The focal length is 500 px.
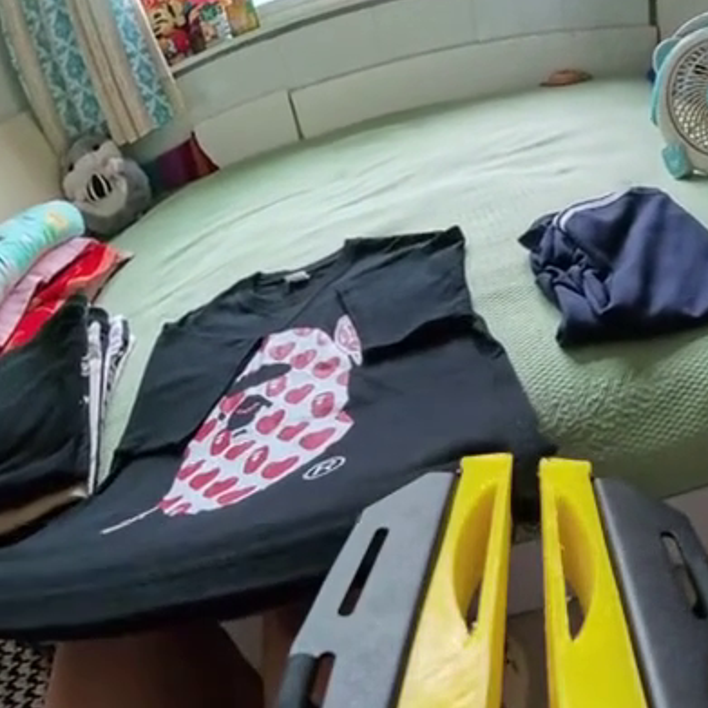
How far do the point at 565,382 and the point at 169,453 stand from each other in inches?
19.44

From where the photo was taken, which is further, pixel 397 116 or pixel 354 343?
pixel 397 116

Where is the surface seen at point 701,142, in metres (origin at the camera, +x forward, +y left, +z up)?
(0.727, -0.562, 0.413)

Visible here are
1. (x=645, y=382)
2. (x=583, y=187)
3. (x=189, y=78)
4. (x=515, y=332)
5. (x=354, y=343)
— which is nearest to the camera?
(x=645, y=382)

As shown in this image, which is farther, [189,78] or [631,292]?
[189,78]

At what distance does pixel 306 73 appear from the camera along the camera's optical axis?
6.080 feet

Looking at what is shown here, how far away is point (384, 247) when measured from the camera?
0.86 metres

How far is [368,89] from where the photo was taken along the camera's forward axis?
1.86 metres

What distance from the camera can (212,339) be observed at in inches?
33.17

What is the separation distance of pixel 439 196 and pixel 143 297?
693 millimetres

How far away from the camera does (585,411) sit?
0.46 meters

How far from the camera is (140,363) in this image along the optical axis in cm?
90.1

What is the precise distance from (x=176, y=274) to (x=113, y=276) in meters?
0.40

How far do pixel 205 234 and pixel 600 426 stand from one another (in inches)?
47.29

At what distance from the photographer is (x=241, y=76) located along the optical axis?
1.88m

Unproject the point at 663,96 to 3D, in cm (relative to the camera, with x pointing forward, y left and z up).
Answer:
(75.7, -50.0, 49.9)

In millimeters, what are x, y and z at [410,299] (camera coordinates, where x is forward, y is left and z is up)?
(692, -73, 73)

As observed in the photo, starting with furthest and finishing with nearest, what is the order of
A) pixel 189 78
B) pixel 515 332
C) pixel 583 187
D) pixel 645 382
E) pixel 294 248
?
1. pixel 189 78
2. pixel 294 248
3. pixel 583 187
4. pixel 515 332
5. pixel 645 382

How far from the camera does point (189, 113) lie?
1955mm

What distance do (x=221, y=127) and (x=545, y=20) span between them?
1.25 metres

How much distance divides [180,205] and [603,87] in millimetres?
1491

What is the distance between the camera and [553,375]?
496 millimetres

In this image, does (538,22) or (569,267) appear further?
(538,22)
